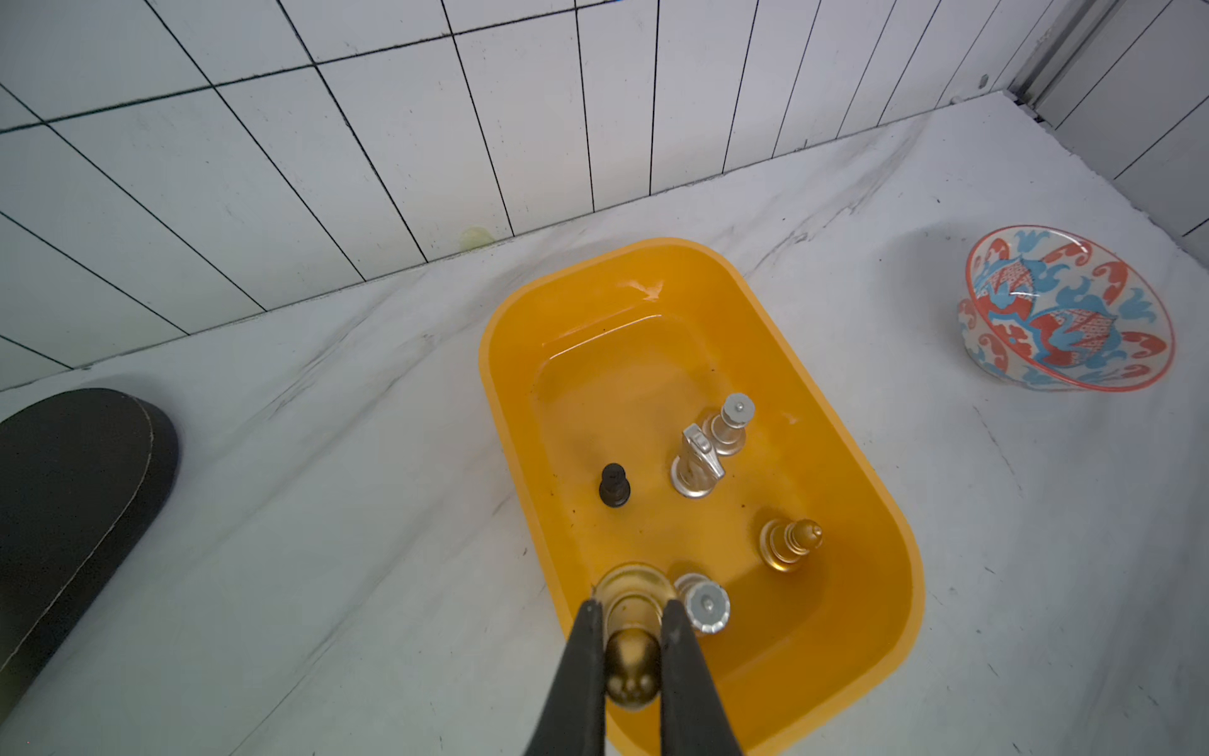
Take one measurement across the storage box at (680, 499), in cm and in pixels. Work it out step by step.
Physical size ≈ 16.4 cm
Edge pixels: (549, 589), (826, 401)
Size in the image = √((826 - 549)² + (589 - 401)²) = 335 px
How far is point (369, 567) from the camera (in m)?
0.25
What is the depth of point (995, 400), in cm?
29.6
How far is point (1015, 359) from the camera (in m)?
0.26
